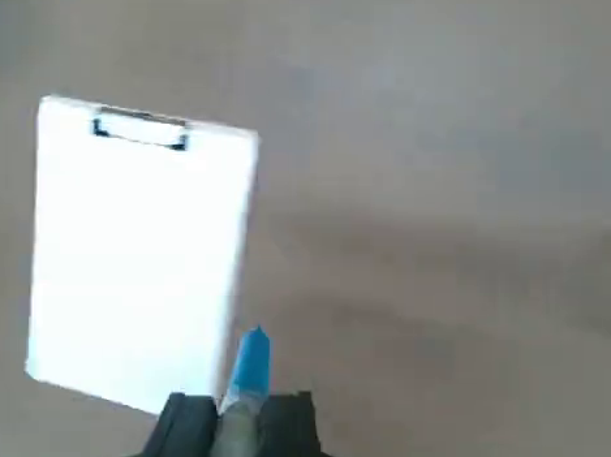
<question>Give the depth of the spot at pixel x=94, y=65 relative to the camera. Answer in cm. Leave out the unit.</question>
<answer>47.0</answer>
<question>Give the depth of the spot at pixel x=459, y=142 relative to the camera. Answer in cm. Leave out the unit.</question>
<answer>43.7</answer>
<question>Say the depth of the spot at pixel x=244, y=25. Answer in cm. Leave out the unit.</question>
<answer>44.6</answer>
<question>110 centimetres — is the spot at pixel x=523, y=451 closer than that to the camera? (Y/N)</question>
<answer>Y</answer>
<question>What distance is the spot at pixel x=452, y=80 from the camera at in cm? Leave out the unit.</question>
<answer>43.0</answer>
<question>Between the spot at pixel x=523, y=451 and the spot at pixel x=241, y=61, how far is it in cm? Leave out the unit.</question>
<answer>44.4</answer>
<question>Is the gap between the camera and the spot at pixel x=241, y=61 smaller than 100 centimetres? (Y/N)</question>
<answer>Y</answer>
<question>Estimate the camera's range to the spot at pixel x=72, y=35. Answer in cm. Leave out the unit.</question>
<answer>46.9</answer>
